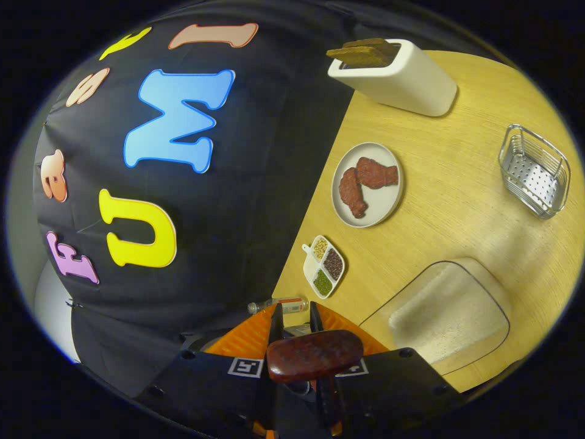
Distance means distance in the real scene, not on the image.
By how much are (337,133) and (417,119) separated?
0.306 metres

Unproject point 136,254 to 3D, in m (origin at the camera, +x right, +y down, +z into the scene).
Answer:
(-0.541, 0.132, 0.501)

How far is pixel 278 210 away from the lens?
24.58 inches

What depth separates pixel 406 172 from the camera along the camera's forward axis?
0.308 meters

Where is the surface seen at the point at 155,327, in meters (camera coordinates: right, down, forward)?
(-0.671, 0.586, 0.618)

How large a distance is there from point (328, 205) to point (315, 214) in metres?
0.064

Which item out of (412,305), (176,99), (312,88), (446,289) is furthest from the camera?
(312,88)

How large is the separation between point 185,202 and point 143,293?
51.1 cm

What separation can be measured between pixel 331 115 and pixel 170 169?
0.509m

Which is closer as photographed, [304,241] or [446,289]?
[446,289]

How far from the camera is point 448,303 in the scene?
19.1 centimetres

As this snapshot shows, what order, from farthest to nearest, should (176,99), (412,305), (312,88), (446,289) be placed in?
(312,88) > (176,99) > (412,305) > (446,289)

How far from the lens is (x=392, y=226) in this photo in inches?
13.22

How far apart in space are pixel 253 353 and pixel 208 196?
1.766 feet

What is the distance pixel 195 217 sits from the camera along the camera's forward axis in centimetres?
54.6

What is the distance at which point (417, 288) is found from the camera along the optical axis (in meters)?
0.256

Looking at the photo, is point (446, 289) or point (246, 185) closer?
point (446, 289)

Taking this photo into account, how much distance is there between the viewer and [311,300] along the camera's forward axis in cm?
54.4

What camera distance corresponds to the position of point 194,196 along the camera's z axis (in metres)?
0.514

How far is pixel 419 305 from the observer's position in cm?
23.9

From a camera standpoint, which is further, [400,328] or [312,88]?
[312,88]

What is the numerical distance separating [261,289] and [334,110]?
80.8 cm

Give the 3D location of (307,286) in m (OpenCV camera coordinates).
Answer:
(0.045, 0.231, 0.563)
